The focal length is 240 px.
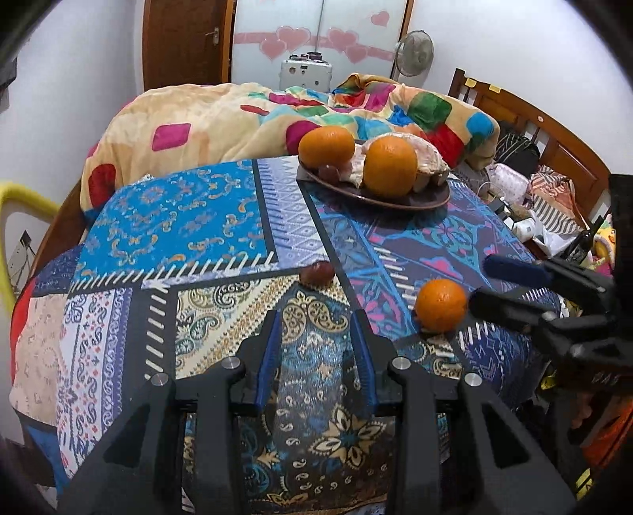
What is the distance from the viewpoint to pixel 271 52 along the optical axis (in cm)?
141.5

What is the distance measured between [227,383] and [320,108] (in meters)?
0.75

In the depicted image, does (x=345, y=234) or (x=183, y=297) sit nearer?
(x=183, y=297)

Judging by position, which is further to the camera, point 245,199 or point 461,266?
point 245,199

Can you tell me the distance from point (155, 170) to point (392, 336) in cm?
52.8

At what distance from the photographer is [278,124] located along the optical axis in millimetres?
445

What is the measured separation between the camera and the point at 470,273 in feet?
0.65

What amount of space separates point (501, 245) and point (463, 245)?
7.2 centimetres

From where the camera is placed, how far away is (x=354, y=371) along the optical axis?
12.9 centimetres

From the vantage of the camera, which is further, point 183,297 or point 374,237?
point 374,237

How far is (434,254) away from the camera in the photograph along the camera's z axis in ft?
0.68

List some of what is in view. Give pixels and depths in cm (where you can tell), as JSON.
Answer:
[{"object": "brown plate", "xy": [398, 204]}, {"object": "small dark red fruit", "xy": [319, 273], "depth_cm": 16.9}]

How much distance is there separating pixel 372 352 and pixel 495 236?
26.9 cm

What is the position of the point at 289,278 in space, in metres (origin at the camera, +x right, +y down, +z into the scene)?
(-0.020, 0.017, 0.175)

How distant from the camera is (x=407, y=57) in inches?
48.35

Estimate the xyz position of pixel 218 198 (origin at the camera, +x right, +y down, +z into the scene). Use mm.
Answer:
(-105, -61, 238)

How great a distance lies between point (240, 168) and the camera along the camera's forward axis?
0.947ft

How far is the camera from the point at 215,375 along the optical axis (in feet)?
0.22
